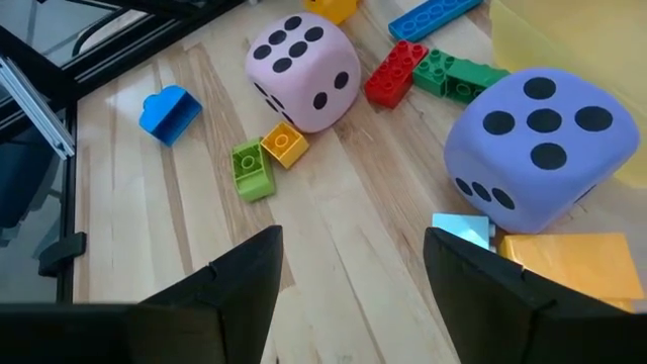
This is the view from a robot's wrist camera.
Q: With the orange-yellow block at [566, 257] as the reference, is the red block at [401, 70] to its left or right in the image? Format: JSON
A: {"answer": "left"}
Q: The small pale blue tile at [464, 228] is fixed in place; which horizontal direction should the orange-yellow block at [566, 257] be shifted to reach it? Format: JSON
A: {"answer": "left"}
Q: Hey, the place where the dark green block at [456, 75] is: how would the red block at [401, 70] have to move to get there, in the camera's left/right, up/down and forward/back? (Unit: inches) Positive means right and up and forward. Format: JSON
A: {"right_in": 1.5, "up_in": -0.6, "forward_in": -1.2}
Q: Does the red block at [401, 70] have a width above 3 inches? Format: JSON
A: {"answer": false}
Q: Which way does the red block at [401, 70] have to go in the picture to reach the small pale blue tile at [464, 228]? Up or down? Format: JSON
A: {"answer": "down"}
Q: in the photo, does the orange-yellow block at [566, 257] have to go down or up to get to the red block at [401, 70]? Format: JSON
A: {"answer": "up"}
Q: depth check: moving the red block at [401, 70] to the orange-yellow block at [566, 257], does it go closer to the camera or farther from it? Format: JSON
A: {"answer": "closer"}
